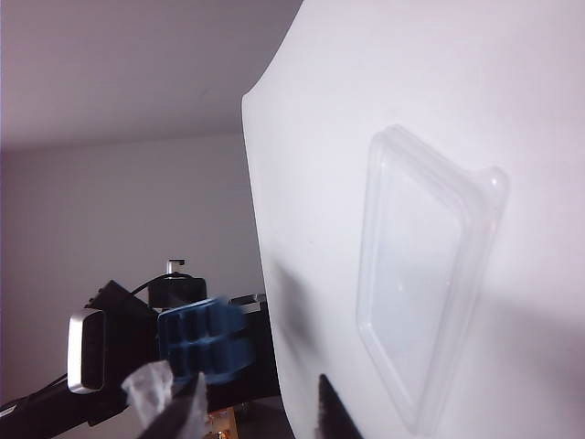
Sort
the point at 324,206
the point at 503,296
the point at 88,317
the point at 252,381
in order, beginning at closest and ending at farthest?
the point at 503,296 < the point at 324,206 < the point at 88,317 < the point at 252,381

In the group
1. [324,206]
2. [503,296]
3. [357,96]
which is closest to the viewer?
[503,296]

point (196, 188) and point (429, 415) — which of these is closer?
point (429, 415)

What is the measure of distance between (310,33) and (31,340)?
3163 mm

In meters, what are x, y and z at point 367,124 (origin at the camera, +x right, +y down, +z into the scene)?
(0.033, -0.043, 0.194)

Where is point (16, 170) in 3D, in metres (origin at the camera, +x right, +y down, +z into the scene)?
(-1.719, -0.292, 2.555)

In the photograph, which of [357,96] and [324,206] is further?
[324,206]

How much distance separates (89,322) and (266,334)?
72.26 inches

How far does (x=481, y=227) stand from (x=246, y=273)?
2994 mm

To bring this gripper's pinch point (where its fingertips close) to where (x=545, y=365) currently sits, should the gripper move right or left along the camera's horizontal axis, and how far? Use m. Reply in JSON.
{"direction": "right", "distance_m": 0.073}

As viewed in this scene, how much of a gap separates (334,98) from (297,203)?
0.137m

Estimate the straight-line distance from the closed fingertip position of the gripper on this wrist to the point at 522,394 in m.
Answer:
0.077

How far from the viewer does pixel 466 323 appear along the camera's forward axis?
0.140 m

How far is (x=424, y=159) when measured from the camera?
0.494 feet

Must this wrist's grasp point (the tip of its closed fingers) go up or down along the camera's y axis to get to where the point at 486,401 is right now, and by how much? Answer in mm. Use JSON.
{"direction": "down", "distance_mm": 22}

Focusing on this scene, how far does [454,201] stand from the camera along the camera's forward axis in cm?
13.7

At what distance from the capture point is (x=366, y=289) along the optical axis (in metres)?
0.224

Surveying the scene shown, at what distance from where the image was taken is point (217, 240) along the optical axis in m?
2.965

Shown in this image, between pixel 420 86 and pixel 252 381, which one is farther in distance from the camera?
pixel 252 381

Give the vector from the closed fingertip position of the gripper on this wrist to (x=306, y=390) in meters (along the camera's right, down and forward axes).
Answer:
(0.018, 0.140, 0.334)

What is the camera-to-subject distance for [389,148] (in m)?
0.176

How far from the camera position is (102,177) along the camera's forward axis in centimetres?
269.8

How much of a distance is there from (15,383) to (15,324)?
410mm

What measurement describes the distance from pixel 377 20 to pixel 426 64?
0.136ft

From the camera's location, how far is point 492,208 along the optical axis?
0.120 metres

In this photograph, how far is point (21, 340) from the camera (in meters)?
2.711

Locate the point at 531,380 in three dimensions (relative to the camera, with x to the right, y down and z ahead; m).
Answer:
(0.064, 0.044, 0.114)
